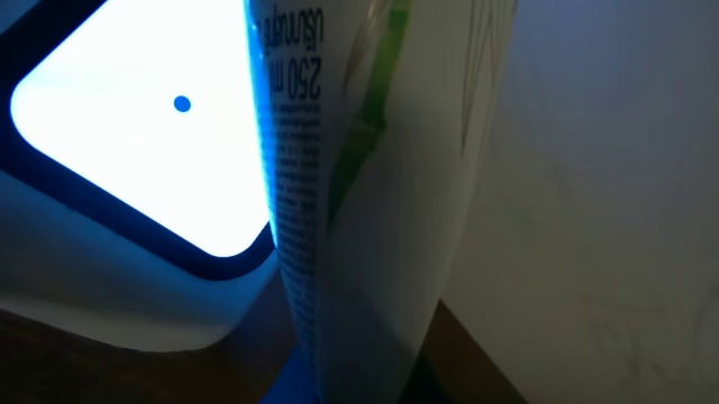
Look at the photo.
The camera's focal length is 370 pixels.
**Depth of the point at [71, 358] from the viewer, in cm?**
Around 12.6 centimetres.

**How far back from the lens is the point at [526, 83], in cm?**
I'd estimate 15.7 centimetres.

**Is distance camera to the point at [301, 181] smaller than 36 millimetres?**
no

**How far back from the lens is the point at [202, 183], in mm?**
101 millimetres.

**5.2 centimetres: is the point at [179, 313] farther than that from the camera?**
yes

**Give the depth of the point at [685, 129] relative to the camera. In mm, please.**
145 millimetres from the camera.

